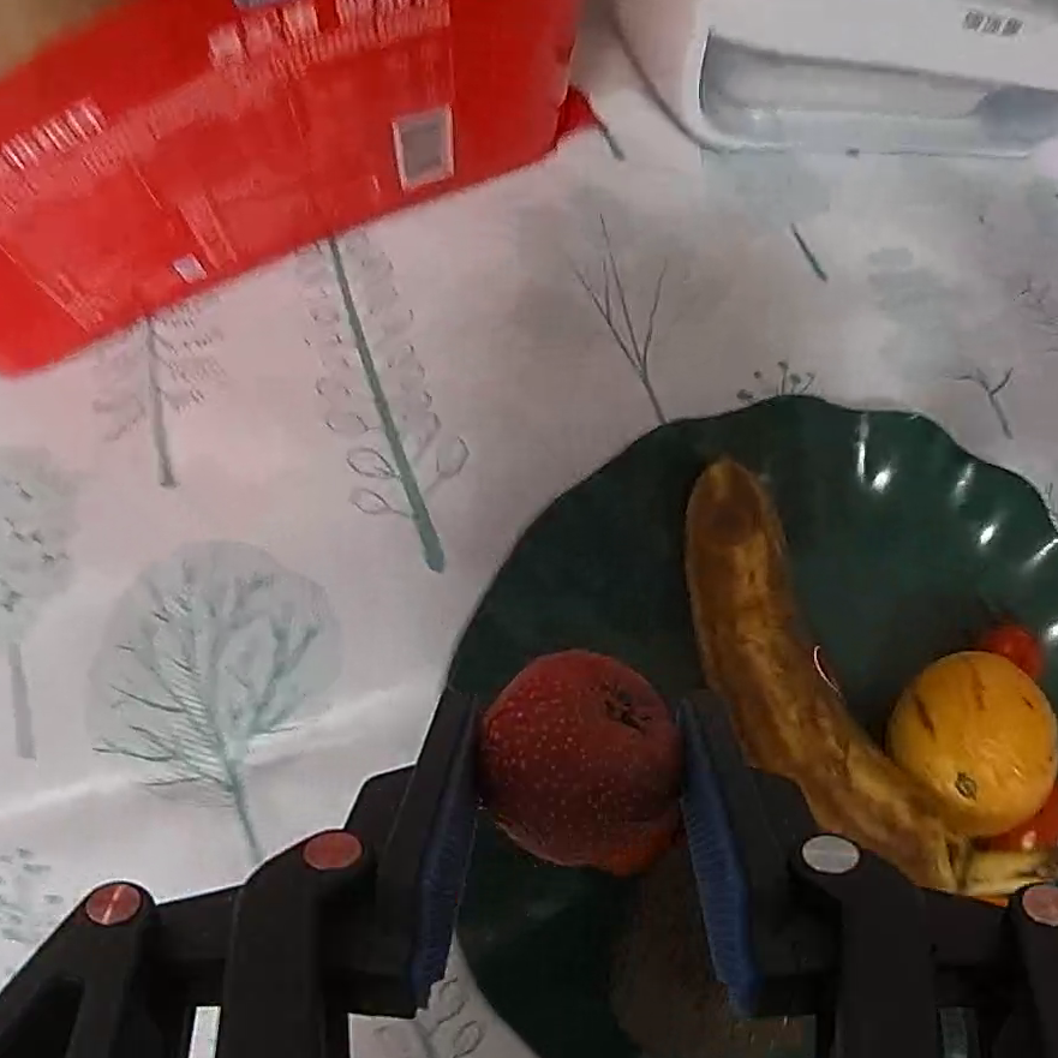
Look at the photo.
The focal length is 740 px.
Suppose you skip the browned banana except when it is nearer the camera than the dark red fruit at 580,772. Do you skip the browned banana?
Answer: yes
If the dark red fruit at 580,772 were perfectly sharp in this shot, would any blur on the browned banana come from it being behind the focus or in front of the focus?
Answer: behind the focus
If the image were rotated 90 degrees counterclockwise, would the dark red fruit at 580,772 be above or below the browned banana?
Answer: below
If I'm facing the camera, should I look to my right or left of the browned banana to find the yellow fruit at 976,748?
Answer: left
